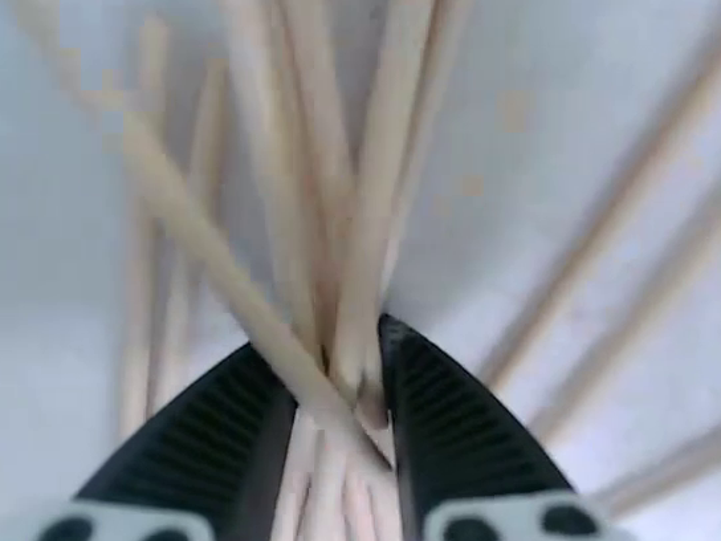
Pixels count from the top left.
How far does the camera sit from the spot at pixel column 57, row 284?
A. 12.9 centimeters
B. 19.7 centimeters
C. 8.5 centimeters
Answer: A.
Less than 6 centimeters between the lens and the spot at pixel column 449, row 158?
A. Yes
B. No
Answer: B.
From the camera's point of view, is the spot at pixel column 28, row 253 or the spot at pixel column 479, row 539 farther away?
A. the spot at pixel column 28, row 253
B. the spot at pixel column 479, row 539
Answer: A.
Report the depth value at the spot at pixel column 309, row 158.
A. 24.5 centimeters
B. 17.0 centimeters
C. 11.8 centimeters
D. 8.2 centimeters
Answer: C.
